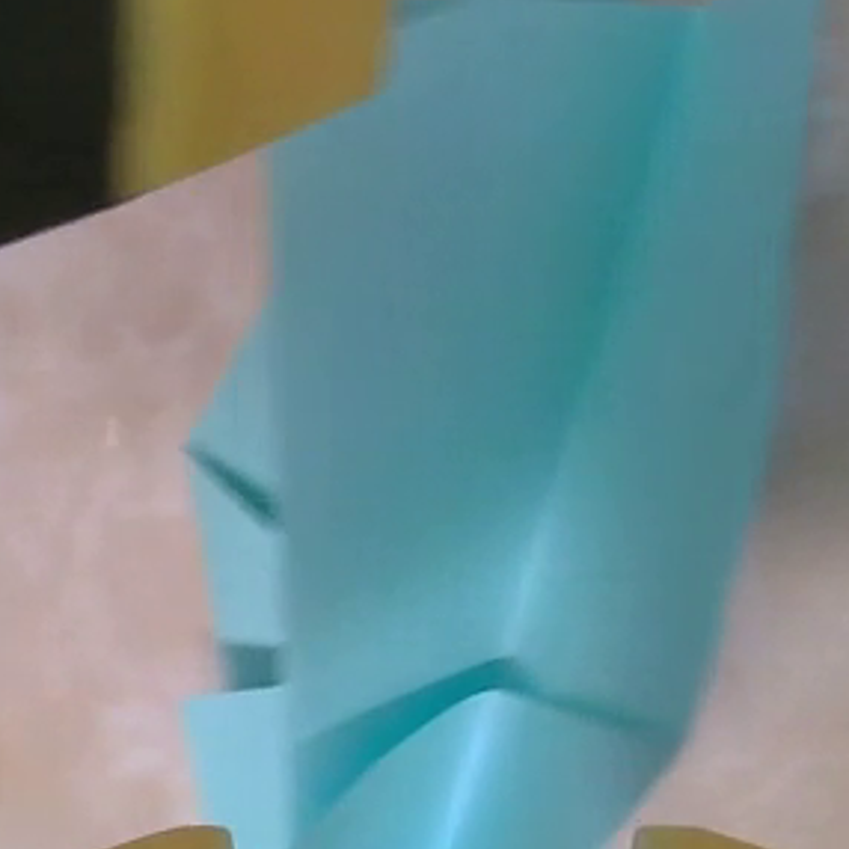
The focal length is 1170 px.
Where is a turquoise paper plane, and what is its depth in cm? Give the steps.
Location: (476, 449)
Edge pixels: (193, 474), (741, 544)
Span in pixels = sqrt((741 - 193)^2 + (544 - 474)^2) = 552 px
Physical span ≈ 8.8 cm
Depth = focal length * physical span / span in pixels = 1170 * 8.8 / 552 = 18.7 cm
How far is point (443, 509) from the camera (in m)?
0.178
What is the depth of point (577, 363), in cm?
17.4
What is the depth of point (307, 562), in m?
0.185
